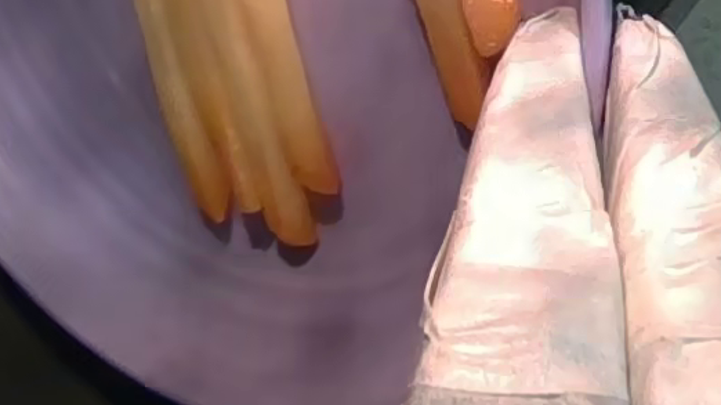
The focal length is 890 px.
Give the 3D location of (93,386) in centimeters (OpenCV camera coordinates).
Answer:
(-7.7, 5.3, 28.8)

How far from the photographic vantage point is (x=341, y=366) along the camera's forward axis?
0.18 metres

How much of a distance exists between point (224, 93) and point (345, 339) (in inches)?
2.16

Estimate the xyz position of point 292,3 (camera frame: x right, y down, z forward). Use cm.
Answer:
(-1.3, -3.9, 17.6)

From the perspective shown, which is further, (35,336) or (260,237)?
(35,336)

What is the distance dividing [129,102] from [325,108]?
5.9 cm

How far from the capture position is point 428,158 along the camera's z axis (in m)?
0.17

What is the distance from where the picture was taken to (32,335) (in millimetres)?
286

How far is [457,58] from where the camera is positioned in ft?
0.48

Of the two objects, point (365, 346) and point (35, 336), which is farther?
point (35, 336)

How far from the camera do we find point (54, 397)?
0.939 ft

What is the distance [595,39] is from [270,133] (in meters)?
0.08

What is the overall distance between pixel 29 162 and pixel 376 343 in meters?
0.10

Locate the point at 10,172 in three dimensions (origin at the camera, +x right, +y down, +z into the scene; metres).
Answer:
(-0.080, -0.008, 0.221)

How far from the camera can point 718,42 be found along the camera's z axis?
0.668 feet

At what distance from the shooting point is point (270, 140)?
0.18 metres

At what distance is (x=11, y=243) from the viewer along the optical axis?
0.720 ft

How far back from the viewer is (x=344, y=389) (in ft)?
0.59
